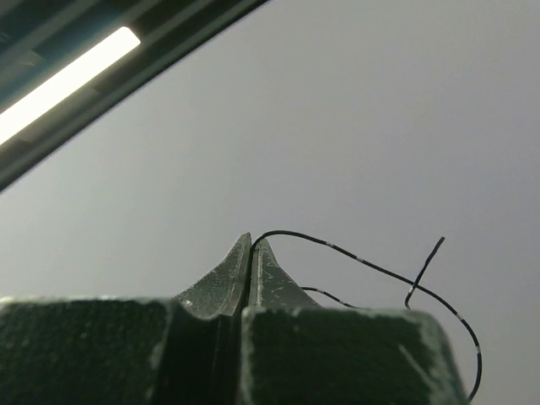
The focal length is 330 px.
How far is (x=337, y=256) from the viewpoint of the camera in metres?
0.54

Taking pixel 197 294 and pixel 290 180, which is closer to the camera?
pixel 197 294

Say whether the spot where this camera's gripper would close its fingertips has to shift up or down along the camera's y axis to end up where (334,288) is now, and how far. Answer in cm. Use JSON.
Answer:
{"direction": "down", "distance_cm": 11.8}

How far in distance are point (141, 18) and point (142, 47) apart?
0.17 meters

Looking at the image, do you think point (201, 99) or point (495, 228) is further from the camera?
point (201, 99)

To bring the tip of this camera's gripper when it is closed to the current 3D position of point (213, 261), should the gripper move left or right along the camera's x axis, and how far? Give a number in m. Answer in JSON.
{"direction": "left", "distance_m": 0.088}

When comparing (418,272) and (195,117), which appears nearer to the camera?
(418,272)

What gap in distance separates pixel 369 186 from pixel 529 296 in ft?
0.93

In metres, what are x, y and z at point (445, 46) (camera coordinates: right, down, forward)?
(0.300, -0.268, 0.556)

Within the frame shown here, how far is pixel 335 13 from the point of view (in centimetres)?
58.9

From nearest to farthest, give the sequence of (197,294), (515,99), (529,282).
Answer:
(197,294), (529,282), (515,99)

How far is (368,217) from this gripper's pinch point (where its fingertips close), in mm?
430

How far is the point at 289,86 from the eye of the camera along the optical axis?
58.9 cm

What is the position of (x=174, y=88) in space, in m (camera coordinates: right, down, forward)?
(-0.182, -0.224, 0.632)

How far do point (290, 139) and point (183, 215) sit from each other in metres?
0.23

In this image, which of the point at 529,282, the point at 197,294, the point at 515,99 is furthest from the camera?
the point at 515,99

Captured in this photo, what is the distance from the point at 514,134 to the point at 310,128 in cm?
32.6

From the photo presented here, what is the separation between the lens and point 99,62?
4.869 feet

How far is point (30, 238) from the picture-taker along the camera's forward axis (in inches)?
25.23

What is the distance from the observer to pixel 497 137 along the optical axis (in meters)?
0.53

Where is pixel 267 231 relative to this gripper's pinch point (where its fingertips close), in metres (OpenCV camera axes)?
(0.003, 0.028, 0.412)

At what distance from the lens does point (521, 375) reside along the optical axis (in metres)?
0.48

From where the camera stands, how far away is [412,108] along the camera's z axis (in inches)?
21.81

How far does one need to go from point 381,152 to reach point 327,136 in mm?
94

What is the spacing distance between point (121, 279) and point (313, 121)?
1.458ft

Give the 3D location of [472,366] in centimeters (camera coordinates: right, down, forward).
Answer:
(30.4, 24.2, 48.9)

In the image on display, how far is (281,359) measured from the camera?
0.03 meters
